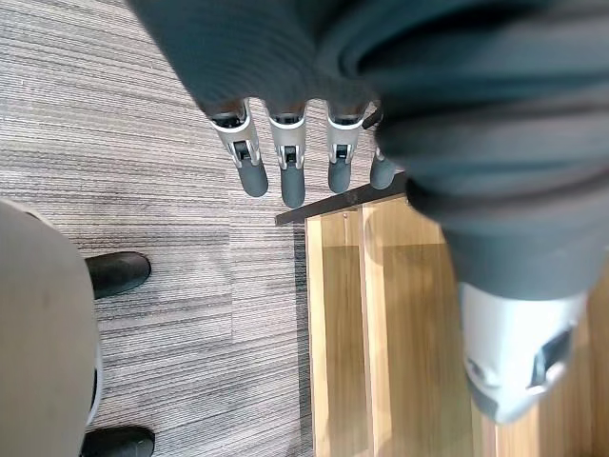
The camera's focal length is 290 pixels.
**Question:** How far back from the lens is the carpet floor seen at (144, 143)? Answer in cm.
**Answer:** 49.6

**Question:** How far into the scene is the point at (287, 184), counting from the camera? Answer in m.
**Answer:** 0.161

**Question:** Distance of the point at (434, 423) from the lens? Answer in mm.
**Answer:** 379

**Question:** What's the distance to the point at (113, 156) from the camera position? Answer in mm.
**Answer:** 475

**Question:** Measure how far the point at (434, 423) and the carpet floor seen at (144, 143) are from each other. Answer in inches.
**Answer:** 24.4

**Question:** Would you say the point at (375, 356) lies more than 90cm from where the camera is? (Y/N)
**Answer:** N

